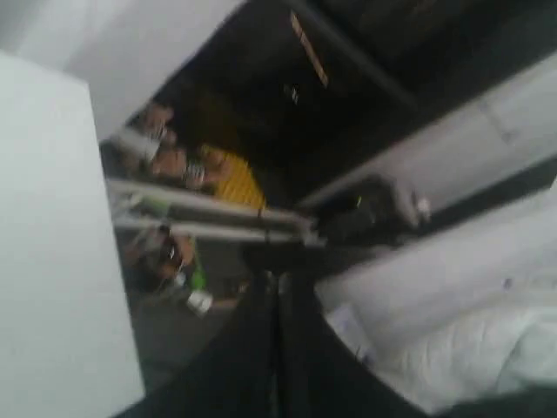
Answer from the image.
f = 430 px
Prompt: What's the camera depth reading for the point at [123, 193], in cm? Return JSON.
Response: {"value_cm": 136}

Prompt: Please tell me the depth of the point at [117, 150] as seen from the camera. [cm] Return JSON.
Response: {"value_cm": 144}

Prompt: Check whether the point at [262, 311] lies at a greater depth than the point at [116, 353]. Return JSON.
Response: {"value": false}

Prompt: Tell me the distance from the viewpoint to the point at [43, 69]. [cm] Return JSON.
Response: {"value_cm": 51}

